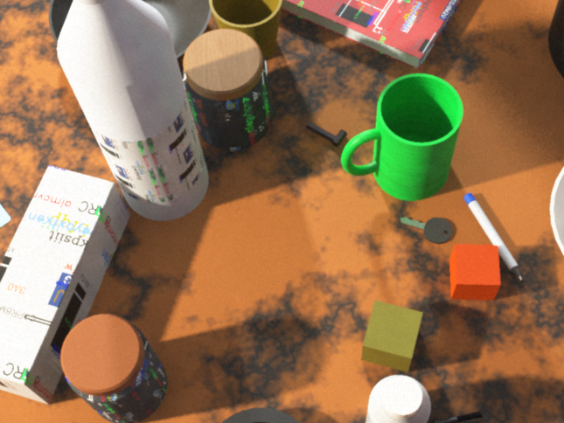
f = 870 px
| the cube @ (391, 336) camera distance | 29.8 inches |
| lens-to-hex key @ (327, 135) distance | 35.2 inches |
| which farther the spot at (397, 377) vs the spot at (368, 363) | the spot at (368, 363) |
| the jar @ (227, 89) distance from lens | 31.7 inches |
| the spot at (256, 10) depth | 37.3 inches |
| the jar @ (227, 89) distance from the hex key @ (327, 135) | 5.3 inches |
